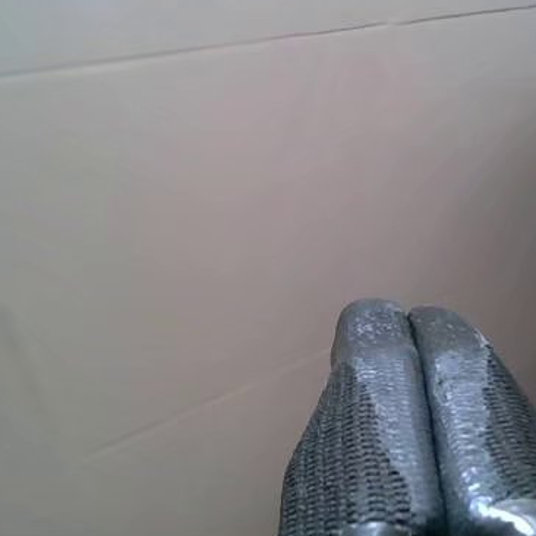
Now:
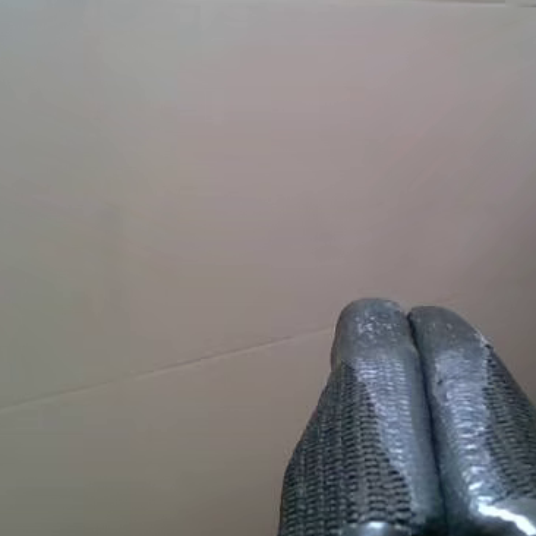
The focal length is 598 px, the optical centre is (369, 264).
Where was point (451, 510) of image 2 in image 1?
on the gripper
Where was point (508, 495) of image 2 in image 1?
on the gripper
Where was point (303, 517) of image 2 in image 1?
on the gripper
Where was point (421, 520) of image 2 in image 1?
on the gripper
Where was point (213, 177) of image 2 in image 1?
[22, 293]
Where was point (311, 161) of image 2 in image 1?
[120, 250]
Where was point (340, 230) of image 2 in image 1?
[175, 299]
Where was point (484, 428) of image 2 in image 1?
on the gripper
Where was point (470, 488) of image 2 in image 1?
on the gripper
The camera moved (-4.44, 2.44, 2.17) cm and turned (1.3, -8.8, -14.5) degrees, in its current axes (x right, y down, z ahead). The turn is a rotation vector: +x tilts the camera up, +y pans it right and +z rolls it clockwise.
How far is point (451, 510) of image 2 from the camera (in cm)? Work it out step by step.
Match in image 1: it moves with the camera, so can't triangulate
Depth by eye ≈ 5.8 cm
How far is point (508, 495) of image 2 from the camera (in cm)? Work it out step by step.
Match in image 1: it moves with the camera, so can't triangulate
Depth by eye ≈ 5.7 cm
